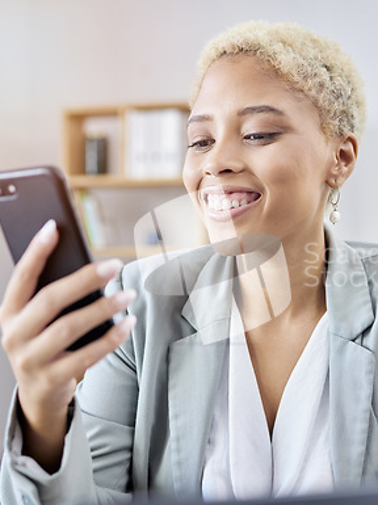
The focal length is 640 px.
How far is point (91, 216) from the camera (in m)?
3.406
